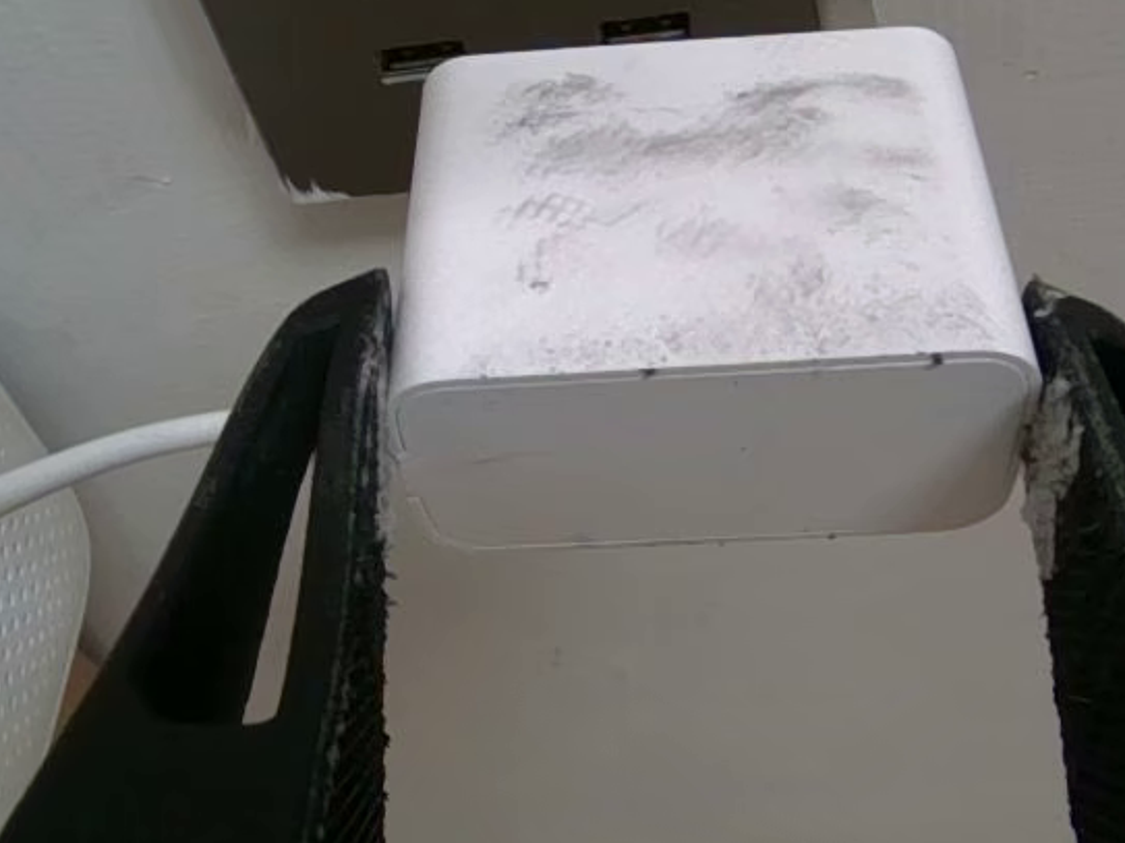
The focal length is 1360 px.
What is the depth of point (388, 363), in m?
0.12
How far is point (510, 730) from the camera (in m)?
0.37
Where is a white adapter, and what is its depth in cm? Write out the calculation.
Location: (713, 336)
Opposite edges: (402, 304), (1012, 274)
Apparent size = √((1012 - 402)² + (304 - 274)²) = 611 px
Real size ≈ 5.5 cm
Depth = focal length × real size / apparent size = 1360 × 5.5 / 611 = 12.2 cm
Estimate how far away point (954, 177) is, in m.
0.13
